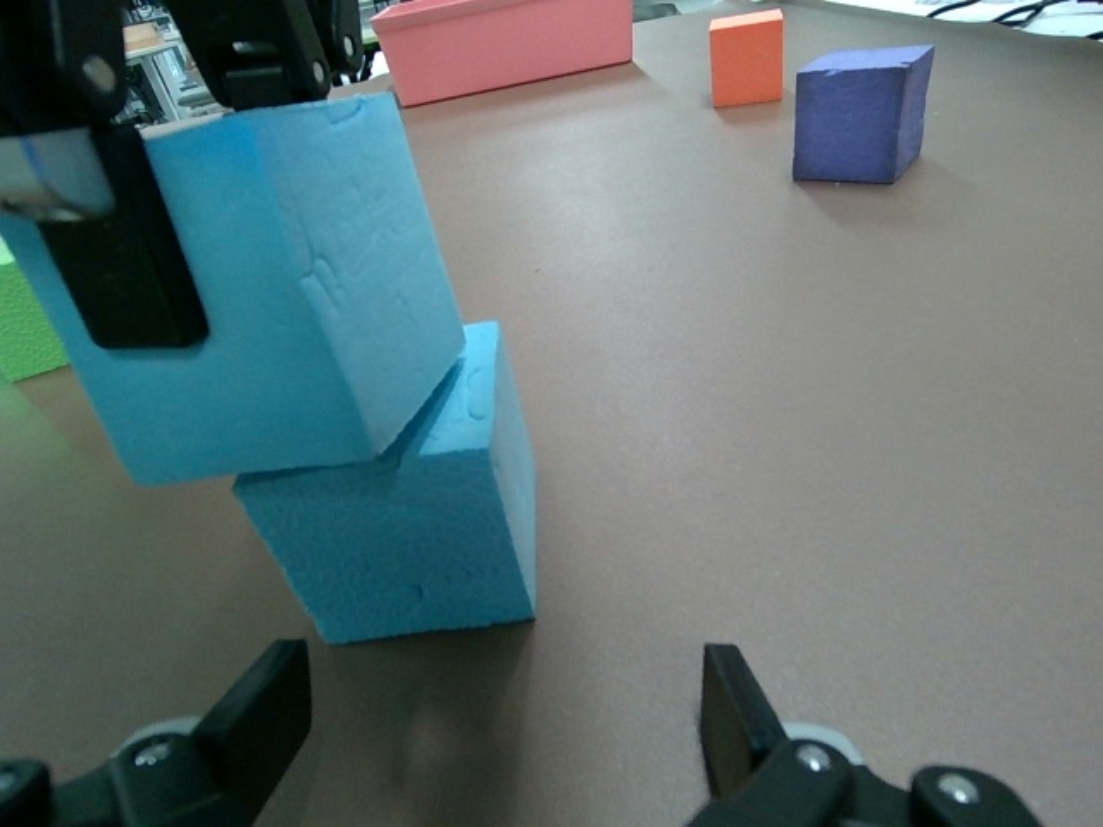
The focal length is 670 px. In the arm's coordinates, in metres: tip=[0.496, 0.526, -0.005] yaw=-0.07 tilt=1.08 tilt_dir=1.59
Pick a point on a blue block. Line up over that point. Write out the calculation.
Blue block: at (297, 207)
Where the gripper would land: (518, 676)
Error right in the image ≈ -0.015 m
Error up in the image ≈ 0.017 m
Image right, in the arm's axes = (cos(yaw), sin(yaw)) = (cos(-0.07), sin(-0.07)) = (0.998, -0.070)
Image up, in the arm's axes = (-sin(yaw), cos(yaw)) = (0.070, 0.998)
Move = error right × image right + error up × image up = -0.015 × (0.998, -0.070) + 0.017 × (0.070, 0.998) = (-0.014, 0.018) m
New position = tip + move = (0.496, 0.526) + (-0.014, 0.018) = (0.482, 0.544) m
Distance to move = √((-0.014)² + 0.018²) = 0.023 m
Lined up before the move (within 0.02 m)? 0.023 ≥ 0.02, so no
